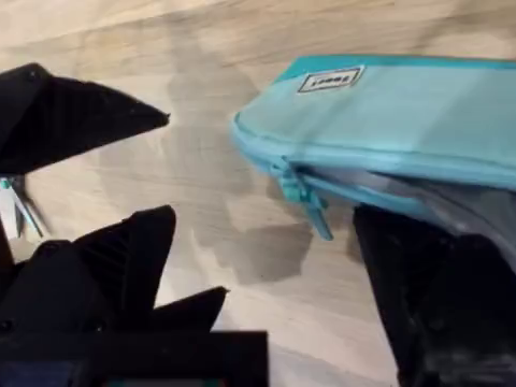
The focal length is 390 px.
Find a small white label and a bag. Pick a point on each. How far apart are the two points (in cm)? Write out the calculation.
Small white label: pixel (339, 79), depth ≈ 21.1 cm
Bag: pixel (454, 141), depth ≈ 14.8 cm
Offset in the image plane ≈ 5.1 cm
Depth offset = 21.1 − 14.8 = 6.3 cm
Distance = √(offset in the image plane² + depth offset²) = √(5.1² + 6.3²) = 8.1 cm
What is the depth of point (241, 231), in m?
0.329
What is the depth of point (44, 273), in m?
0.128
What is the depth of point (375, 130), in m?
0.167
